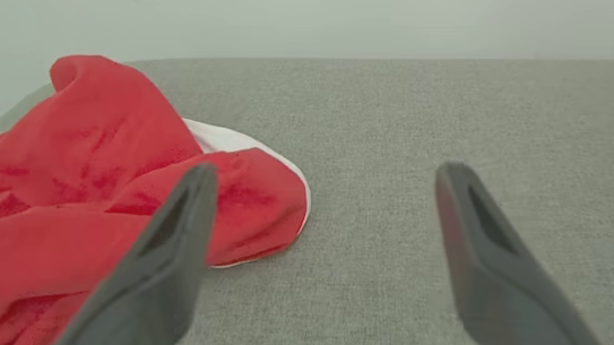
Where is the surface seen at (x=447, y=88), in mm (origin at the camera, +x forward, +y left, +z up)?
(407, -106, 63)

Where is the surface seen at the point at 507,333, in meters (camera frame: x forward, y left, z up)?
(0.078, -0.029, -0.023)

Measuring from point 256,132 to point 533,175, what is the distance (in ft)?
0.578

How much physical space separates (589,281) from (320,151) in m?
0.167

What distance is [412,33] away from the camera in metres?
0.609

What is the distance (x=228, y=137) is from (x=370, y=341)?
155 millimetres

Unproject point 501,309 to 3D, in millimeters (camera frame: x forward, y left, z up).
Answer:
(80, -29, -20)

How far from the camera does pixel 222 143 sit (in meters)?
0.328

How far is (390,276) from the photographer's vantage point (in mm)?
260

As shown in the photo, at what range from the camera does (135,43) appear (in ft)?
2.166

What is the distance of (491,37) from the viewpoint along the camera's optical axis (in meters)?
0.601

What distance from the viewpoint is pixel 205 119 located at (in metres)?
0.394

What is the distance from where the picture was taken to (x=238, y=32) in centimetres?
63.6

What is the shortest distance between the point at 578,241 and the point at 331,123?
0.171 m

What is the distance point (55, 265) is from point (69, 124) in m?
0.116

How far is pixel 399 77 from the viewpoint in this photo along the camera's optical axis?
431 millimetres

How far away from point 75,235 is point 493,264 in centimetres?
19.4

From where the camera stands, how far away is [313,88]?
42.1cm
